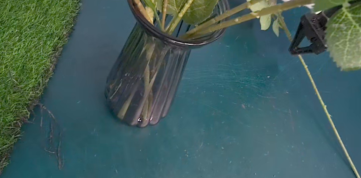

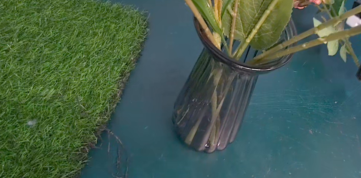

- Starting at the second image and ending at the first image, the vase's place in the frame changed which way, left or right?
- left
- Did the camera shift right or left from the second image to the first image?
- right
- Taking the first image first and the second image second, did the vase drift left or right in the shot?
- right
